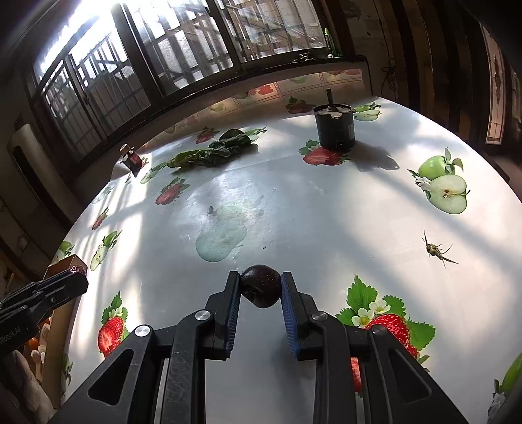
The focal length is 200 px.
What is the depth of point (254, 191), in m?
0.251
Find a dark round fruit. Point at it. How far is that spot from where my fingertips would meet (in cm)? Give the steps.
Where the fingertips would meet: at (259, 280), depth ≈ 12.9 cm
Dark round fruit: at (261, 285), depth ≈ 11.1 cm
Forward = object depth - fingertip depth = 11.1 - 12.9 = -1.8 cm
Right of the fingertips ≈ 0.1 cm
Down from the fingertips ≈ -0.2 cm
Total distance = √(forward² + right² + down²) = √((-1.8)² + 0.1² + (-0.2)²) = 1.8 cm
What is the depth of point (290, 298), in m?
0.093
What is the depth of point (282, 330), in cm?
12.8
